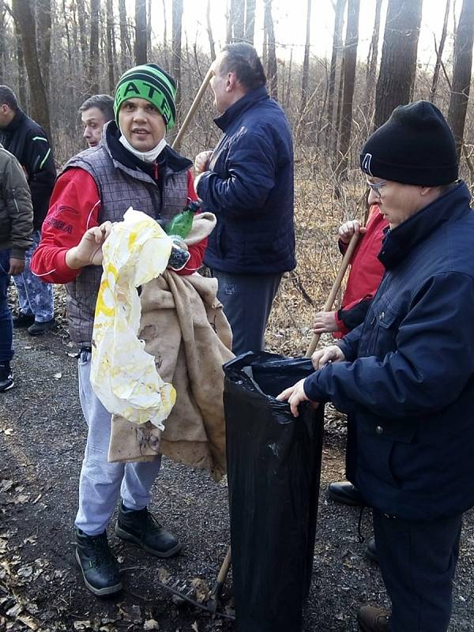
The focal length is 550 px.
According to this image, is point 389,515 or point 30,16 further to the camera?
point 30,16

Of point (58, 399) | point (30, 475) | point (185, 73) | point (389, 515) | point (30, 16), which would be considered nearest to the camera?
point (389, 515)

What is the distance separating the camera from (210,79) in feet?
11.6

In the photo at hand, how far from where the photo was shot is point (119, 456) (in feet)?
7.06

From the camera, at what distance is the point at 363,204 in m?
6.04

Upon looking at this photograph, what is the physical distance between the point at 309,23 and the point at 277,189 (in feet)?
82.9

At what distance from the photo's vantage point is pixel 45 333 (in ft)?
19.0

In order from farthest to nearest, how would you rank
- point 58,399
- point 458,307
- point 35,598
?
point 58,399 → point 35,598 → point 458,307

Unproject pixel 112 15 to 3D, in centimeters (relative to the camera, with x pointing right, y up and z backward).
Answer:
(-443, 1071, -1964)

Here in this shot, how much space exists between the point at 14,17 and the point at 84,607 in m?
10.2

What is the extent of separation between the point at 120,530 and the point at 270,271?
1.77m

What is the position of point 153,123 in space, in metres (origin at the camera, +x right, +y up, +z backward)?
(-0.34, 0.80, -2.28)

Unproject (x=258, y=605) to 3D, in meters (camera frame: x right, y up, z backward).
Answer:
(0.08, -1.12, -2.14)

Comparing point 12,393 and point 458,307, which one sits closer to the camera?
point 458,307

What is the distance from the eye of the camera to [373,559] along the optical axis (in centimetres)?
280

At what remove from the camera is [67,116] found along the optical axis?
20.5 metres

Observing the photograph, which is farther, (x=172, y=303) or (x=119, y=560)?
(x=119, y=560)

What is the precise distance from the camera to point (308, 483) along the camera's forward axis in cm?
202

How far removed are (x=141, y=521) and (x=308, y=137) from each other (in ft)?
27.7

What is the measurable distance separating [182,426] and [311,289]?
4632 mm

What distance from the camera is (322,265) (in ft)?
22.7

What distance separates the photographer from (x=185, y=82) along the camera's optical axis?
14844mm

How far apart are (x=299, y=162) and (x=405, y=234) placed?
249 inches
